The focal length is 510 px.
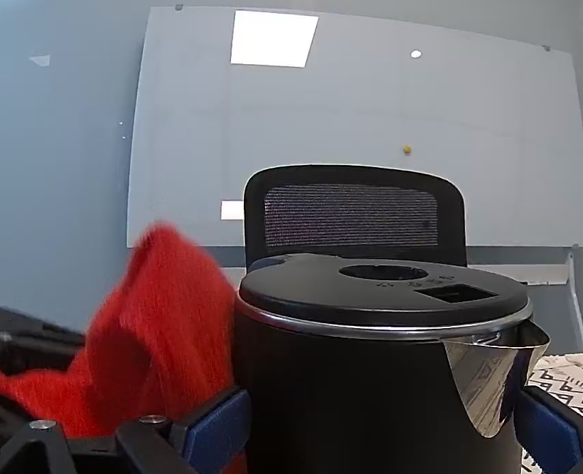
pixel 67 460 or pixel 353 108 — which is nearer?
pixel 67 460

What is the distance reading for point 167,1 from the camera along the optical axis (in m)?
1.853

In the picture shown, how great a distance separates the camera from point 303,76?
1833 millimetres

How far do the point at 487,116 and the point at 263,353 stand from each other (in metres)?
1.996

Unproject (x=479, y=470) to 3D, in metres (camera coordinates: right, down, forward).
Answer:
(0.045, 0.058, 0.111)

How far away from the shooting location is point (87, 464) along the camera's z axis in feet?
0.280

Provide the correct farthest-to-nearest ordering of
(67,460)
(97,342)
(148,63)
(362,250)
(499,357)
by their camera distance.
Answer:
(148,63) → (362,250) → (97,342) → (499,357) → (67,460)

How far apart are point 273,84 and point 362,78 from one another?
337mm

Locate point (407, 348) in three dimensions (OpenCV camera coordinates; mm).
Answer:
(25, 24, 106)

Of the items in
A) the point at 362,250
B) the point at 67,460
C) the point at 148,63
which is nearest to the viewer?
the point at 67,460

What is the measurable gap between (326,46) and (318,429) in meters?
1.909

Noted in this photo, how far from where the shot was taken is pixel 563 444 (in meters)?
0.088

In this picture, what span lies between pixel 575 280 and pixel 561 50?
1.076 meters

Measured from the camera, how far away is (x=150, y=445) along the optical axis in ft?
0.282

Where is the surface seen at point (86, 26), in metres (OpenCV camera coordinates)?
(-0.862, -0.848, 1.824)

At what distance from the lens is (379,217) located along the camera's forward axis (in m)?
0.989

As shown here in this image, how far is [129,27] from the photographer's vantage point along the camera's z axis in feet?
6.030

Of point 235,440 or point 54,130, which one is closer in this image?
point 235,440

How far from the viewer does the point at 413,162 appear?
1.838 meters

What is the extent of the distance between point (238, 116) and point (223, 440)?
1.756m

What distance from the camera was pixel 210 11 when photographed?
1.828 meters

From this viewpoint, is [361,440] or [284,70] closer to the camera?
[361,440]
